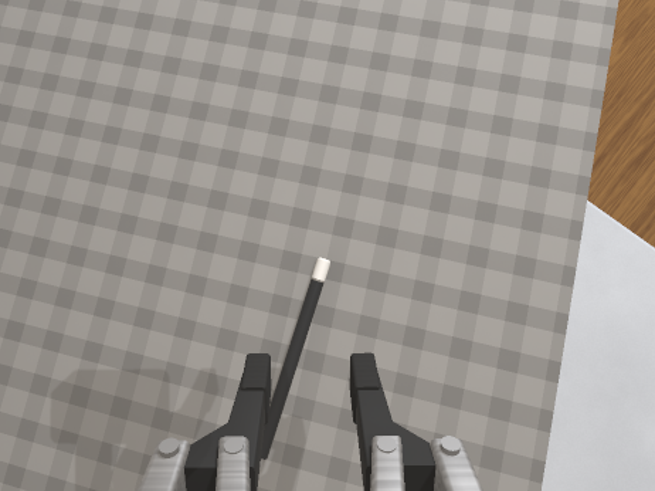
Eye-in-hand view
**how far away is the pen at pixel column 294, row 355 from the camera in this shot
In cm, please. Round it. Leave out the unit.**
27

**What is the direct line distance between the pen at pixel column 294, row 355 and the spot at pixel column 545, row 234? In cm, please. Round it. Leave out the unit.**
14

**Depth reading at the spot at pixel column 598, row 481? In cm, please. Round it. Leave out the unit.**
26

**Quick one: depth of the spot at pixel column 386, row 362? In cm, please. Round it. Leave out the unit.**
27

